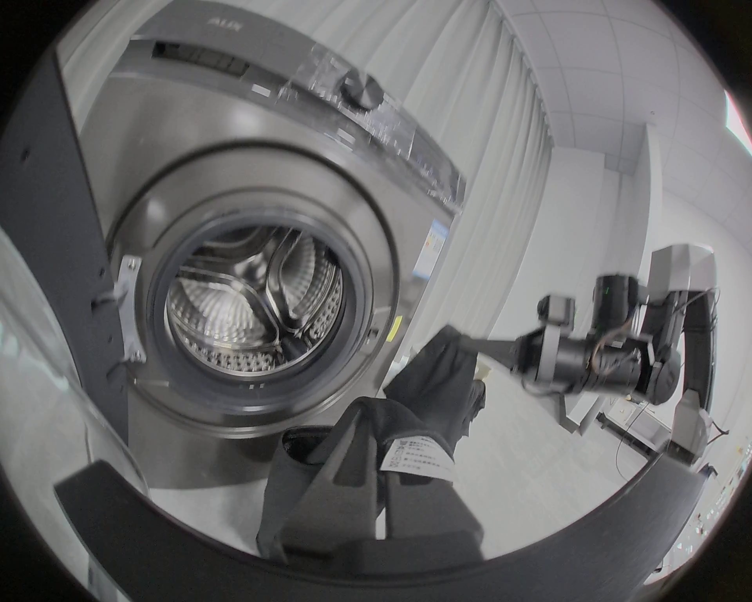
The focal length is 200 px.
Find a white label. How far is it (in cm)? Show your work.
Position in the image: (437, 235)
Endpoints: (420, 277), (441, 224)
Size in the image = √((441 - 420)² + (277 - 224)²) = 57 px
Actual size ≈ 12.1 cm
Depth = focal length × actual size / size in the image = 200 × 12.1 / 57 = 42.5 cm
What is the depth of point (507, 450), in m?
0.78
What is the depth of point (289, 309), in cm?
60.5
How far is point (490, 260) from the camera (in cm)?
151.2
